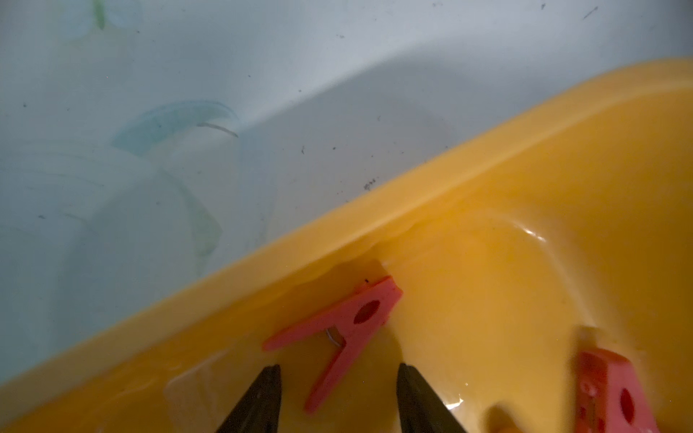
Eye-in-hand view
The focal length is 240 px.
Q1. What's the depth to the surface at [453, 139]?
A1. Approx. 4.2 inches.

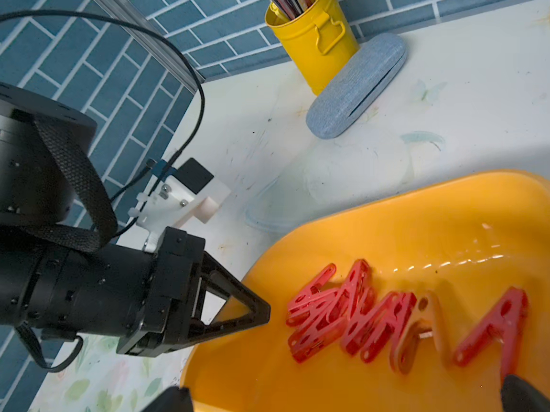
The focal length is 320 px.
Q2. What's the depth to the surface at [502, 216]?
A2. Approx. 7.6 inches.

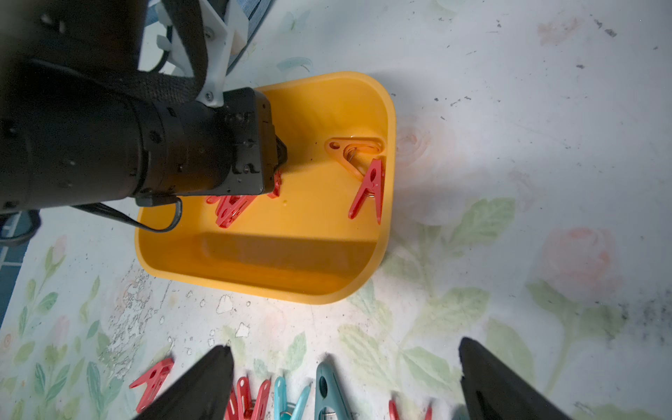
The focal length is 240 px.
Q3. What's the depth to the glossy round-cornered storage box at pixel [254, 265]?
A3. Approx. 9.9 inches.

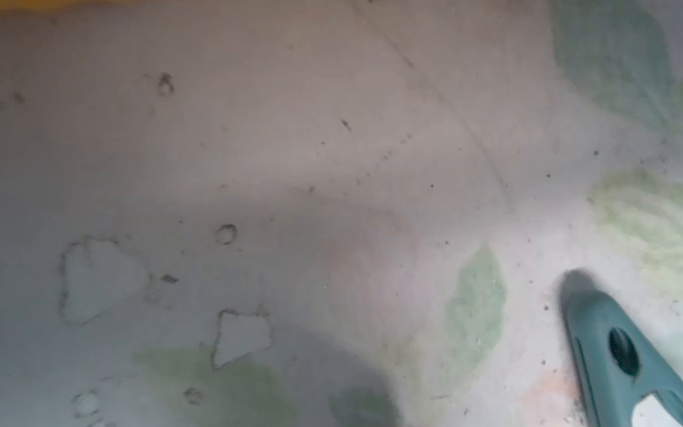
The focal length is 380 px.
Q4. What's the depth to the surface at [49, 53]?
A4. Approx. 3.9 inches.

